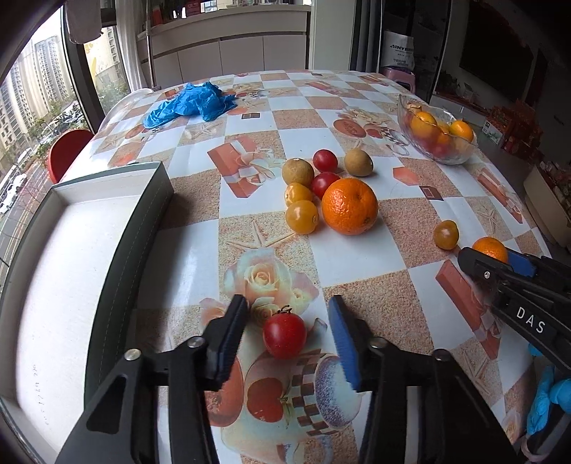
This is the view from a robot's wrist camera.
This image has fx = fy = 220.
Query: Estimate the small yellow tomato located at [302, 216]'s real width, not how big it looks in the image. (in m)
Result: Looks like 0.023 m.
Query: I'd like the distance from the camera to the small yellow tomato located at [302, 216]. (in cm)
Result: Somewhere near 14.3 cm.
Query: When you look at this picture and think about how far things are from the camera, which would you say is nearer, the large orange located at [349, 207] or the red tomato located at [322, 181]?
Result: Should be the large orange.
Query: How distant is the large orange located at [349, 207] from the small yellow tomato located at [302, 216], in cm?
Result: Close to 3.1 cm.
